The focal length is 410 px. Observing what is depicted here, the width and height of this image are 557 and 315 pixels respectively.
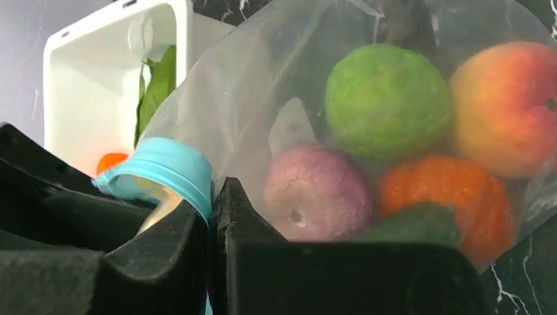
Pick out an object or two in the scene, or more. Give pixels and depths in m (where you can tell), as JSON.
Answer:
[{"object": "peach", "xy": [518, 106], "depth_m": 0.262}, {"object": "purple bulb", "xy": [315, 192]}, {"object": "green fruit", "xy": [386, 97]}]

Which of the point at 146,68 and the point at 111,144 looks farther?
the point at 111,144

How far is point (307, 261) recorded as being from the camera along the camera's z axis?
0.115ft

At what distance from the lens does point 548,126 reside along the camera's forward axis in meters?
0.266

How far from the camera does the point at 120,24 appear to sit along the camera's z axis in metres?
0.443

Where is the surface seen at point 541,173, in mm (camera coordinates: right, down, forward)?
(165, 10, 275)

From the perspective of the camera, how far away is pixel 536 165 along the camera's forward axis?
0.890 feet

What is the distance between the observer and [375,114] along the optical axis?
23.9cm

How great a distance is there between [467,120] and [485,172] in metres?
0.034

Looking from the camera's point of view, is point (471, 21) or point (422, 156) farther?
point (471, 21)

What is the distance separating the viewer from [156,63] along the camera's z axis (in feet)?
2.033

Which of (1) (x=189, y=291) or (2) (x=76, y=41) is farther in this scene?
(2) (x=76, y=41)

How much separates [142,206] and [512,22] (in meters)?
0.275

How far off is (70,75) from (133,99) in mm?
111

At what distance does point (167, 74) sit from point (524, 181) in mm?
448

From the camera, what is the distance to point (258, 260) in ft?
0.131

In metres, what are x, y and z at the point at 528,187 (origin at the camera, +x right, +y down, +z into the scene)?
(0.159, 0.019, 0.278)

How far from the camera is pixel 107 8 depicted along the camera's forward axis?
448 mm
